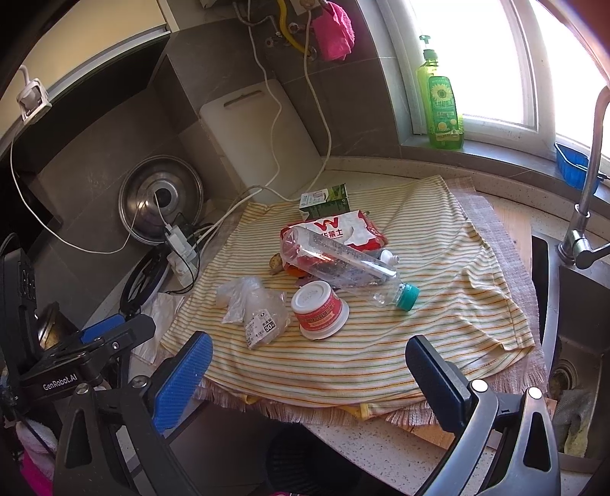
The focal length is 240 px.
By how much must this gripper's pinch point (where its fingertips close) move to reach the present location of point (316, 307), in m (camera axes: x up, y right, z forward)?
(-0.014, 0.009, 0.144)

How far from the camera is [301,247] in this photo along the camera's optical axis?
0.35 meters

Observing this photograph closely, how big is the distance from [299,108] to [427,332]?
2.259ft

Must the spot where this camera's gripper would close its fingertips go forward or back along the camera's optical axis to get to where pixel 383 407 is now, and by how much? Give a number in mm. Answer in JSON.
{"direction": "forward", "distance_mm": 75}

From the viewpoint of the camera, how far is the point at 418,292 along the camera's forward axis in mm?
260

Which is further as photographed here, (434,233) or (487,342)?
(434,233)

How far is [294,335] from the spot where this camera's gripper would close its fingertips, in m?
0.20

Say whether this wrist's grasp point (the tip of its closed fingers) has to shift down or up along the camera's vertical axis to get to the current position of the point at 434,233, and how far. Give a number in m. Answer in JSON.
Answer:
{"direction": "up", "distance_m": 0.088}

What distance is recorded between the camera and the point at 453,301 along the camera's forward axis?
9.96 inches

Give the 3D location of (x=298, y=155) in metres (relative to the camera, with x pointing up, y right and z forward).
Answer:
(0.329, -0.028, 0.654)

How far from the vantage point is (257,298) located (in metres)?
0.36

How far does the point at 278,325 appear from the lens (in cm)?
31.8

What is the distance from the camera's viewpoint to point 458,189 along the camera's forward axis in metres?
0.43

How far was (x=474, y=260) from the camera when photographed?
0.28m

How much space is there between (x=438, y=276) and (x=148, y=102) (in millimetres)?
912

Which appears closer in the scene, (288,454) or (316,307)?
(316,307)

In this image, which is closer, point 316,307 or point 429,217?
point 316,307

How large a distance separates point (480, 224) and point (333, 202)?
0.30m

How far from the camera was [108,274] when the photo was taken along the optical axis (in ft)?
1.92

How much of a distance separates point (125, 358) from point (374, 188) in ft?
2.34

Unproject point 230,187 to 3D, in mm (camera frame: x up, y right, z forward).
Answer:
(226, -224, 636)

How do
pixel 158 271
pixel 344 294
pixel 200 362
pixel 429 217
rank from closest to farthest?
pixel 200 362, pixel 344 294, pixel 429 217, pixel 158 271

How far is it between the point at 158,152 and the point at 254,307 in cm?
65.1

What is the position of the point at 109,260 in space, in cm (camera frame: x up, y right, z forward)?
(1.4, -66.2, 57.9)

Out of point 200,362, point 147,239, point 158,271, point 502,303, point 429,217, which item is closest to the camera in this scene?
point 200,362

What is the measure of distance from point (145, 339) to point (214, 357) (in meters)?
0.22

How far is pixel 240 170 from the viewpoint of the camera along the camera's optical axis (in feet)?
1.83
